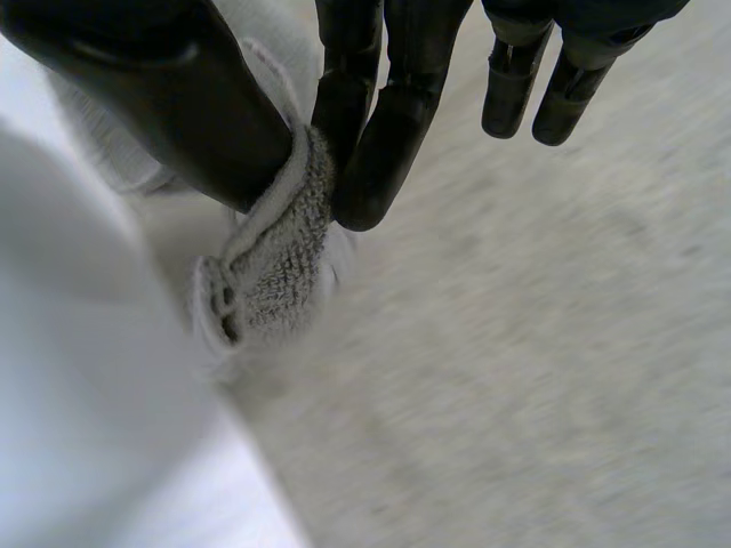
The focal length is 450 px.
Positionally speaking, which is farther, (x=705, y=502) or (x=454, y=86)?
(x=454, y=86)

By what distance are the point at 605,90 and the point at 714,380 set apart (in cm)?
37.7

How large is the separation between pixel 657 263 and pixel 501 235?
7.19 inches

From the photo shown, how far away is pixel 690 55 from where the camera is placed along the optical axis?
1.860 ft

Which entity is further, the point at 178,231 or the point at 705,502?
the point at 178,231

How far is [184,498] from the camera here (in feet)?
1.473

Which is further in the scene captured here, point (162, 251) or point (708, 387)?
point (162, 251)

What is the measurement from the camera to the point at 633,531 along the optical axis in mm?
493

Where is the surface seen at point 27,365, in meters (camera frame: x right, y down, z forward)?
(-0.293, 0.084, 0.391)

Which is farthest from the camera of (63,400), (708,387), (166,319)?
(166,319)

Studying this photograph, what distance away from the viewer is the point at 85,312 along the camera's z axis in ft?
1.626

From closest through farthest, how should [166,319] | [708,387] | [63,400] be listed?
[63,400], [708,387], [166,319]

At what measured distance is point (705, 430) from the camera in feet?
1.618

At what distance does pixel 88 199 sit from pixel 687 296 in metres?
0.800

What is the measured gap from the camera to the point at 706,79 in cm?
55.8

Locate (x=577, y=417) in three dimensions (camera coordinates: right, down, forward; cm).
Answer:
(25.4, 17.3, 52.6)

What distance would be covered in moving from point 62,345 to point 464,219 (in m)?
0.481

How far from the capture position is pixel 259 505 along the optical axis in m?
0.544

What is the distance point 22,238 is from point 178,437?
275mm

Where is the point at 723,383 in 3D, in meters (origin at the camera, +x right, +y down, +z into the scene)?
(0.404, 0.126, 0.498)

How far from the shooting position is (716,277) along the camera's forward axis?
51.7 cm

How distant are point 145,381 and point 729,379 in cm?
65.6

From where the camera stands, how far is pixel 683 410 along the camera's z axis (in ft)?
1.646
